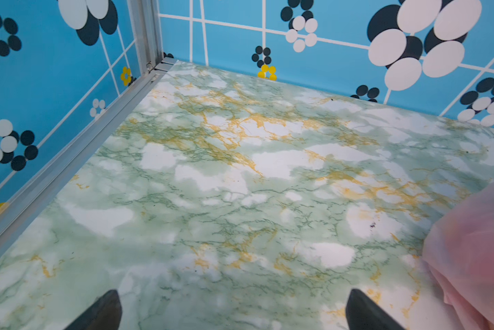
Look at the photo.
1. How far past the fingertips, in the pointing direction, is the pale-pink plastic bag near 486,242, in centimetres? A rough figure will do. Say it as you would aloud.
six centimetres
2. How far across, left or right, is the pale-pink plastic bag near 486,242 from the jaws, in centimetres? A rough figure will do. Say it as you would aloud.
right nineteen centimetres
